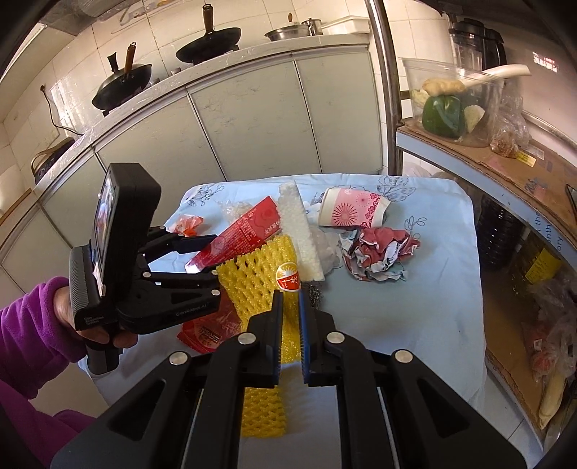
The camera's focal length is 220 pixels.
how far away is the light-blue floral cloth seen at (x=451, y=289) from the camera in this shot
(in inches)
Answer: 6.8 in
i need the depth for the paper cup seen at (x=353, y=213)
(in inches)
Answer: 10.1 in
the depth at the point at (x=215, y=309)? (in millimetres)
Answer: 162 mm
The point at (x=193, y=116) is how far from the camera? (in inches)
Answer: 24.4 in
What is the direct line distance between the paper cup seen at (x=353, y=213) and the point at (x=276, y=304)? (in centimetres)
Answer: 18.6 cm
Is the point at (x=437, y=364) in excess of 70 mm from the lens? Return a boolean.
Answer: true
